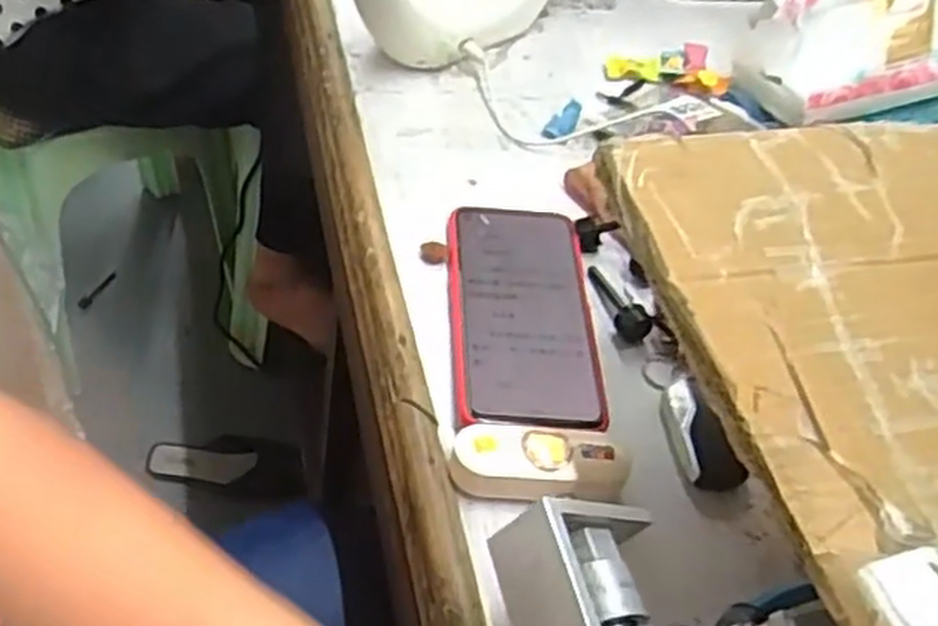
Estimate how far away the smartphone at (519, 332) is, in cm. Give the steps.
Opposite edges: (527, 211), (527, 425)
Real span across the line of sight ≈ 11.9 cm
Span in the image = 425 - 211 = 214 px
Focal length ≈ 890 px
Depth = focal length * real span / span in the image = 890 * 11.9 / 214 = 49.5 cm
